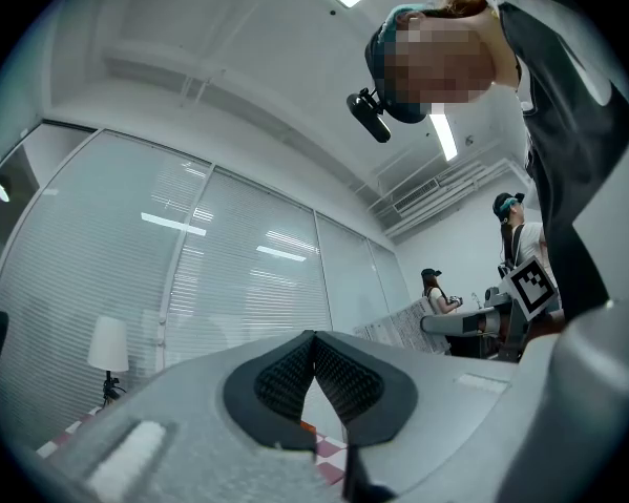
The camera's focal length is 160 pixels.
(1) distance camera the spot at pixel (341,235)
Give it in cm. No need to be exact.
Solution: 195 centimetres
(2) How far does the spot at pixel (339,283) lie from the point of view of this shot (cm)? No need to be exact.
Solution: 150 centimetres
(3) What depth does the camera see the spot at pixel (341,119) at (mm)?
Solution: 1830 millimetres
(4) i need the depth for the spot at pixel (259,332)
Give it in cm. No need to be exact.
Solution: 81 centimetres
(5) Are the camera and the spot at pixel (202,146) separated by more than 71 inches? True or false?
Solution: False
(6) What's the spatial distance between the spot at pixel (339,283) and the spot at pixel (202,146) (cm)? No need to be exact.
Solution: 182 centimetres
